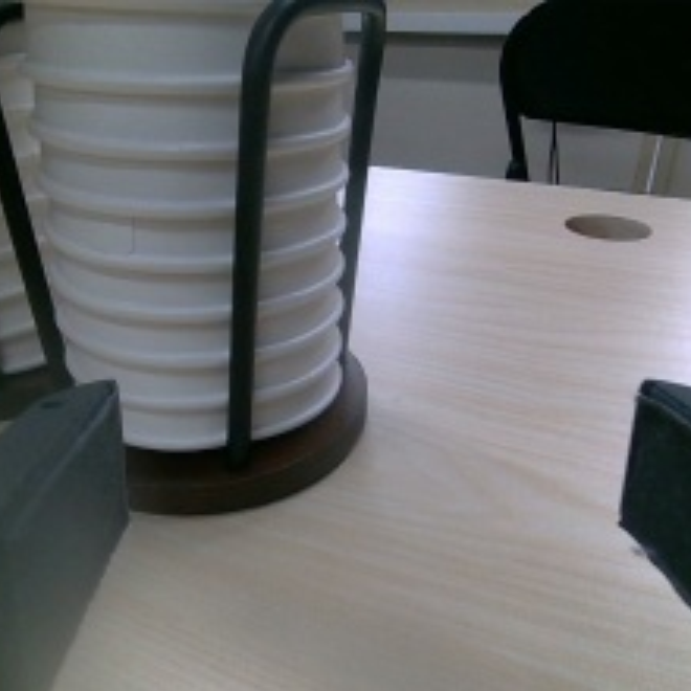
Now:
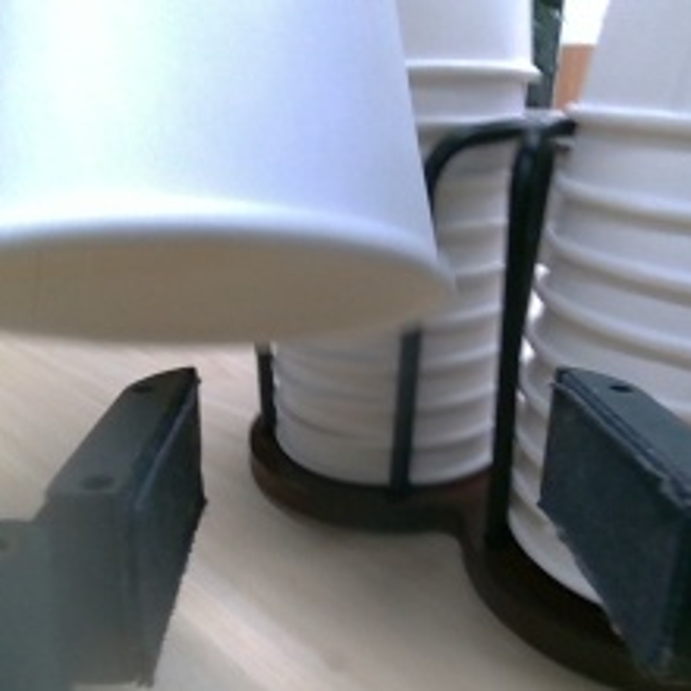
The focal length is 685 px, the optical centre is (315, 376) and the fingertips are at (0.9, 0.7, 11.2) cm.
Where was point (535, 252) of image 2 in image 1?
[9, 143]
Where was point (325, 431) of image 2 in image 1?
out of view
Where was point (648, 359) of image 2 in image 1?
[116, 224]
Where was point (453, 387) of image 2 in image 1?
[2, 282]
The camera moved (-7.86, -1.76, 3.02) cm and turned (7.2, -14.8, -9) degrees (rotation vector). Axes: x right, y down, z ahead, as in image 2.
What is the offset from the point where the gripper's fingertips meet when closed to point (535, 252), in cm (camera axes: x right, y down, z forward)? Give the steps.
In image 1: (9, 143)
Lens distortion: small
With the camera's turn undone = (9, 143) rotated by (-7.2, 14.8, 9) degrees = (238, 221)
Shift in x = 238 - 535 = -297 px
Pixels from centre = 238 - 315 = -77 px
Depth = (focal length · move right - pixels from centre · move ahead) / shift = (685 · (-7.86) - (-77) · 3.02) / (-297) = (-5384.1 - (-232.54)) / (-297) = -5151.56 / (-297) = 17.3 cm
Right of the camera = (x - centre x) · depth / focal length = (535 - 315) · 17.3 / 685 = 5.6 cm
Down from the camera = (y - centre y) · depth / focal length = (252 - 376) · 17.3 / 685 = -3.1 cm
Offset = (right, down, depth) - fingertips = (5.6, -3.1, 17.3) - (0.9, 0.7, 11.2) = (4.7, -3.8, 6.1) cm
Between the fingers? no
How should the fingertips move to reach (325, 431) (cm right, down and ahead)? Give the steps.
In image 1: out of view, so can't triangulate
Estimated depth ≈ 23.4 cm
Right of the camera = (x - centre x) · depth / focal length = (325 - 315) · 23.4 / 685 = 0.3 cm
Down from the camera = (y - centre y) · depth / focal length = (431 - 376) · 23.4 / 685 = 1.9 cm
Offset = (right, down, depth) - fingertips = (0.3, 1.9, 23.4) - (0.9, 0.7, 11.2) = (-0.6, 1.2, 12.2) cm
Between the fingers? no
